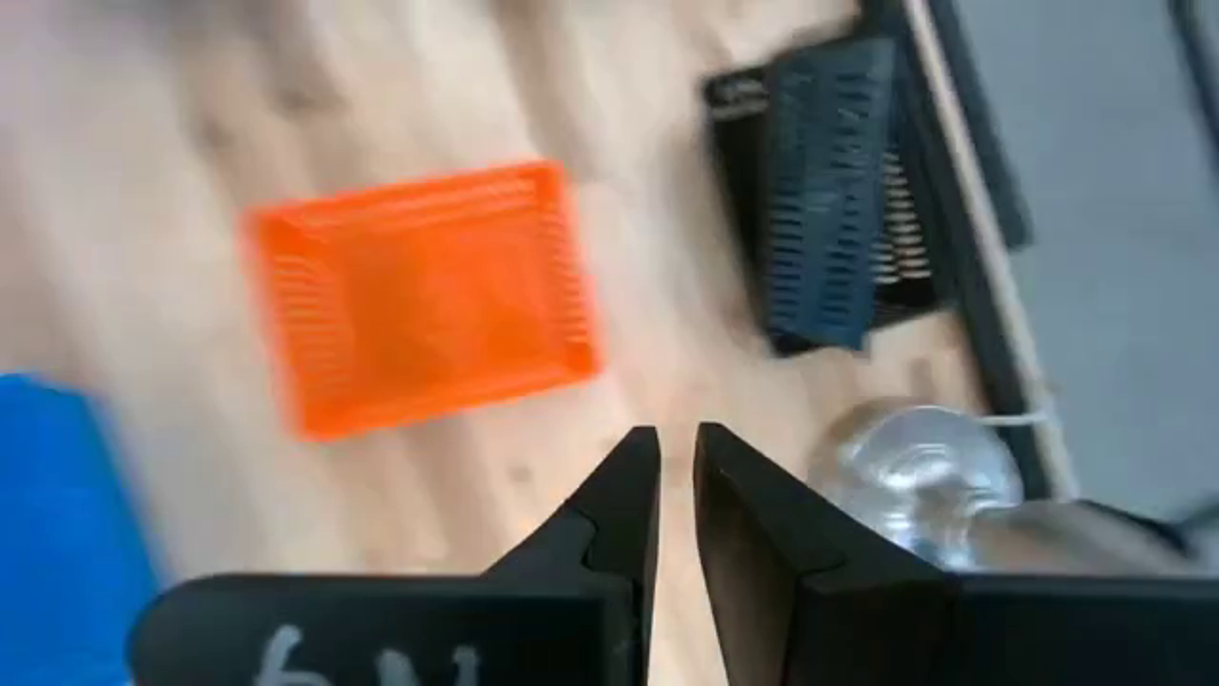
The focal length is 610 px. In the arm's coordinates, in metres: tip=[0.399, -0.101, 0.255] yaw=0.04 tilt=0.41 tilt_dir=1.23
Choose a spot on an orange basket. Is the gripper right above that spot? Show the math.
Orange basket: pixel (421, 279)
Where the gripper would land: (562, 387)
Gap right in the picture ≈ -0.081 m
Gap up in the picture ≈ 0.062 m
Picture right, in the arm's axes = (cos(yaw), sin(yaw)) = (cos(0.04), sin(0.04)) = (0.999, 0.040)
Picture up, in the arm's axes = (-sin(yaw), cos(yaw)) = (-0.040, 0.999)
Move = gap right × picture right + gap up × picture up = -0.081 × (0.999, 0.040) + 0.062 × (-0.040, 0.999) = (-0.083, 0.059) m
New position = tip + move = (0.399, -0.101) + (-0.083, 0.059) = (0.316, -0.042) m
Length of the move = √((-0.083)² + 0.059²) = 0.102 m
Lined up (within 0.02 m)? 0.102 ≥ 0.02, so no
